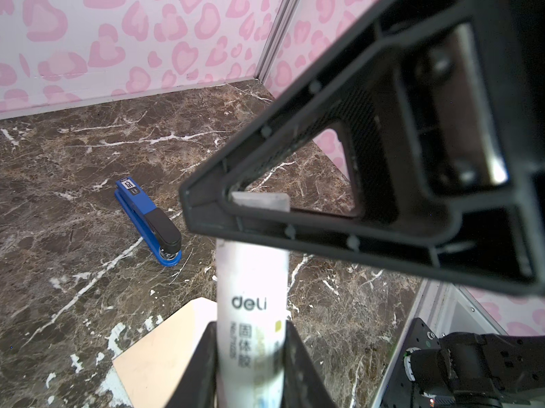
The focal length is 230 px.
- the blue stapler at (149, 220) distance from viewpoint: 0.31 meters
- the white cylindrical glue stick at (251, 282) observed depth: 0.07 meters
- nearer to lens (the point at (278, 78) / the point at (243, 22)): the point at (243, 22)
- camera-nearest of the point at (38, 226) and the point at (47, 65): the point at (38, 226)
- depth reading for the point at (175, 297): 0.33 meters
